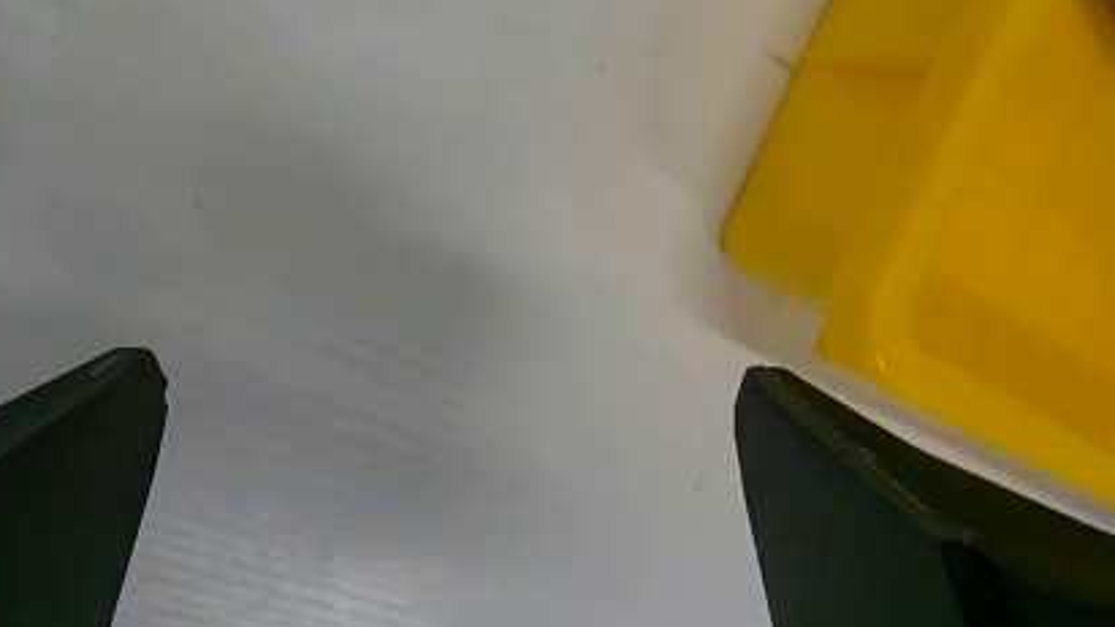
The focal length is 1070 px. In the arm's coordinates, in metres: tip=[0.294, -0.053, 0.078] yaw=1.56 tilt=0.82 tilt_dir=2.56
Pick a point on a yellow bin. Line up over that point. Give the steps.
Yellow bin: pixel (1072, 251)
Where the gripper would land: (283, 284)
Gap right in the picture ≈ 0.249 m
Gap up in the picture ≈ -0.017 m (as if seen from straight overhead; perspective puts the point's pixel above the landing spot)
Picture right, in the arm's axes = (cos(yaw), sin(yaw)) = (cos(1.56), sin(1.56)) = (0.011, 1.000)
Picture up, in the arm's axes = (-sin(yaw), cos(yaw)) = (-1.000, 0.011)
Move = gap right · picture right + gap up · picture up = 0.249 · (0.011, 1.000) + (-0.017) · (-1.000, 0.011) = (0.020, 0.249) m
Goal = tip + move = (0.294, -0.053) + (0.020, 0.249) = (0.314, 0.196) m
Distance to move = √(0.020² + 0.249²) = 0.250 m
Already lined up (within 0.02 m)? 0.250 ≥ 0.02, so no
